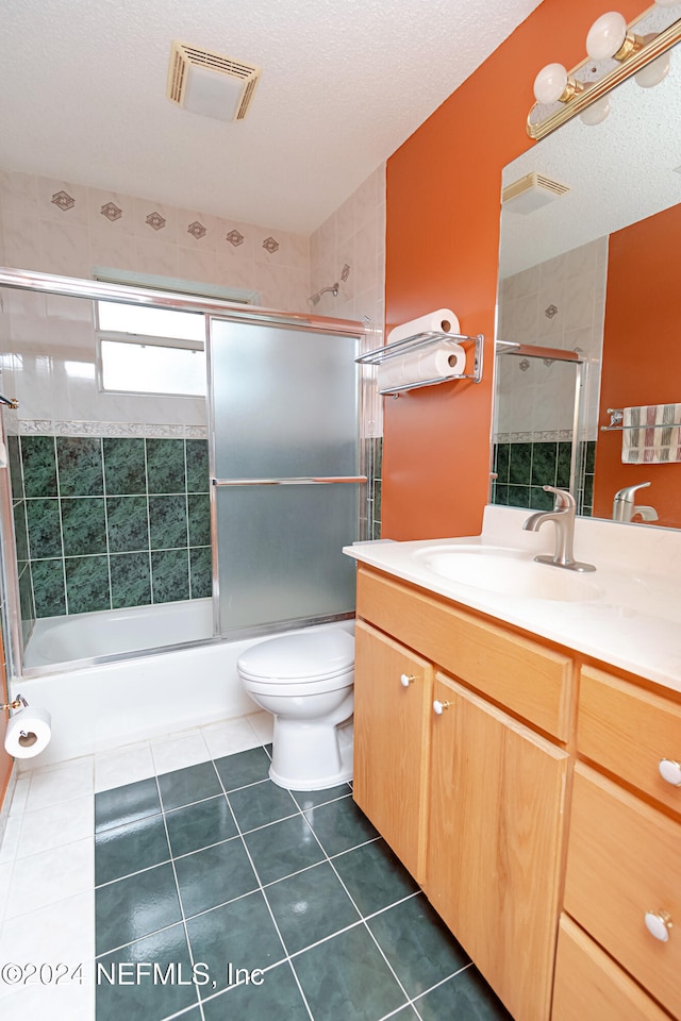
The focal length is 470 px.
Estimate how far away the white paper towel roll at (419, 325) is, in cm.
159.5
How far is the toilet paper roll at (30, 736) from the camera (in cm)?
143.1
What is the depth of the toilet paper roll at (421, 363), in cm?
159.5
